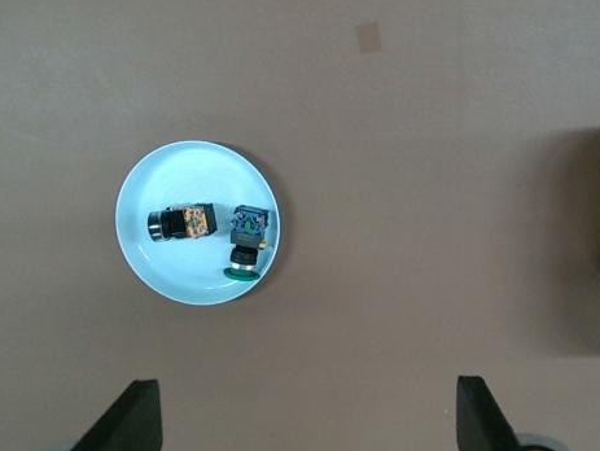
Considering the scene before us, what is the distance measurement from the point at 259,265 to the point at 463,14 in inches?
13.62

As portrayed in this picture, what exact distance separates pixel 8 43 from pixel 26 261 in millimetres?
250

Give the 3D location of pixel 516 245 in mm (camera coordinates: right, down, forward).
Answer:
(238, 22, 535)

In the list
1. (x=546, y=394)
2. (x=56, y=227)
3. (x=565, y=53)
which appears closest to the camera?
(x=565, y=53)

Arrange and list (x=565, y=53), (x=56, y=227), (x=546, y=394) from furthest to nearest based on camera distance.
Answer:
(x=56, y=227) > (x=546, y=394) > (x=565, y=53)

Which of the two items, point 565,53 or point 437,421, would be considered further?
point 437,421

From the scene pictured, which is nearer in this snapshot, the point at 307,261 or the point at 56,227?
the point at 307,261

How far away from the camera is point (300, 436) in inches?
24.38

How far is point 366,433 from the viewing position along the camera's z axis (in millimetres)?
606

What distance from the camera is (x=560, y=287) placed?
1.763ft

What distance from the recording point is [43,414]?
0.664 metres

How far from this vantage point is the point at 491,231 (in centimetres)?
53.7

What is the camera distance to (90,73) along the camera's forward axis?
56.8 cm

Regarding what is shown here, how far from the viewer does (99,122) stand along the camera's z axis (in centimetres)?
57.8

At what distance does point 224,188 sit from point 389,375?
0.286 meters

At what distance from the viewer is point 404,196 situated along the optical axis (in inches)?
21.39

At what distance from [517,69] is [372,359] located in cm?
36.0

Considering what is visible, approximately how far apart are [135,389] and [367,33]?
45.9 cm

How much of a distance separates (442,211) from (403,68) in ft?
0.527

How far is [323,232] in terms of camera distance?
0.565 meters

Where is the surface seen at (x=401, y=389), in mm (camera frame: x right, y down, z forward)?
(119, 191, 588)

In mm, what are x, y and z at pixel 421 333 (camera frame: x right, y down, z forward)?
(140, 124, 572)

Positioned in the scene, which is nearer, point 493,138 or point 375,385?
point 493,138
